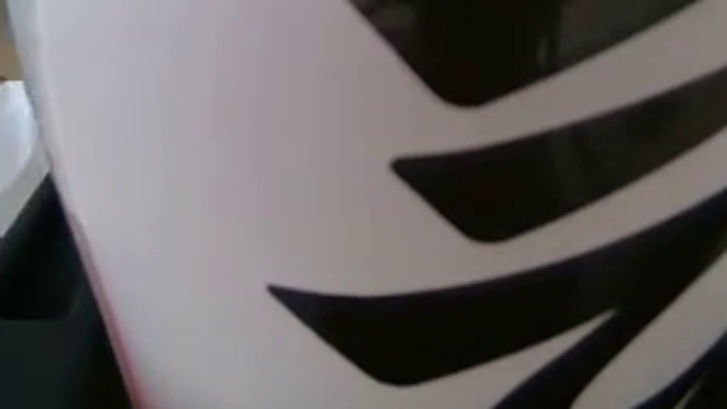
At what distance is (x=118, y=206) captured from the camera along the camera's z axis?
0.061m

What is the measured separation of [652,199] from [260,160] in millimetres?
28

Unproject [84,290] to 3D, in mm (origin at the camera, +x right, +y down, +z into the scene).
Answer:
(-29, 9, 85)

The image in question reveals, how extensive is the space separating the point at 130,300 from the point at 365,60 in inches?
1.26

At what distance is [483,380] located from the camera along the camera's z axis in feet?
0.224

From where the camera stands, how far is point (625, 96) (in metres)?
0.054

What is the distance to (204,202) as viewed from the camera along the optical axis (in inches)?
2.29

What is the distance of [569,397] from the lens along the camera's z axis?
0.234ft

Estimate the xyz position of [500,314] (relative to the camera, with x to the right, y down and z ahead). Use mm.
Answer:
(10, 8, 63)

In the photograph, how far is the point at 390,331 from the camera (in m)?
0.064

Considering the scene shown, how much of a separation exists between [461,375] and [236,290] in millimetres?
19

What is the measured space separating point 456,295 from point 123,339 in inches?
1.26

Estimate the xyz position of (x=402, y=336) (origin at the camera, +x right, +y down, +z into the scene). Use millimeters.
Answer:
(3, 10, 64)

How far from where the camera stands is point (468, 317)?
0.063 m

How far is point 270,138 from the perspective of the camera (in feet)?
0.176

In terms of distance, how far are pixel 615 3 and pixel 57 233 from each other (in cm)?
6.8

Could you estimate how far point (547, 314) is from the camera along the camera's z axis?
0.064 meters

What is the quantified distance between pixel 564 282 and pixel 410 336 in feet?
0.040
